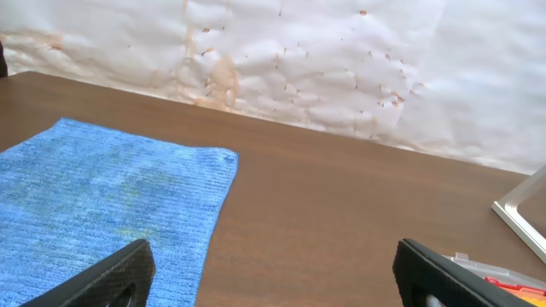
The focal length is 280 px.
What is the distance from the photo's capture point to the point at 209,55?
57.3cm

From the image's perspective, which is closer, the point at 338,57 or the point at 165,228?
the point at 165,228

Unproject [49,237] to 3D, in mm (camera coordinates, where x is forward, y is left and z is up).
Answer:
(273, 217, -83)

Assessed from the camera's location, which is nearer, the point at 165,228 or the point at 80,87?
the point at 165,228

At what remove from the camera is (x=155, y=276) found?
10.24 inches

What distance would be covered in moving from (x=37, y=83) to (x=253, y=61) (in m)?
0.443

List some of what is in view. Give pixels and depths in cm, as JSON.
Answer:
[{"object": "cloth", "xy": [101, 196], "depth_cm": 33.1}, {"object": "tip box", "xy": [503, 277], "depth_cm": 33.6}]

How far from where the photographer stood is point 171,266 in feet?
0.892

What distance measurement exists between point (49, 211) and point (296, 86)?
46.6 centimetres

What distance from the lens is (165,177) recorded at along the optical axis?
15.08 inches

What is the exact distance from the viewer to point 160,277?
26.0cm

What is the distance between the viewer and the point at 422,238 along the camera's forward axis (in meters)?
0.381

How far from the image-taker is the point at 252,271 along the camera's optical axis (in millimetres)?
287

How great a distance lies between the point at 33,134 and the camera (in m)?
0.412

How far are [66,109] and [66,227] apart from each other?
0.983 ft

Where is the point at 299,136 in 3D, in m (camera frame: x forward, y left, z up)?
(0.580, -0.069, 0.037)

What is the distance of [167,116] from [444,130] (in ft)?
1.961

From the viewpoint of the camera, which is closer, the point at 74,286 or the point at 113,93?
the point at 74,286
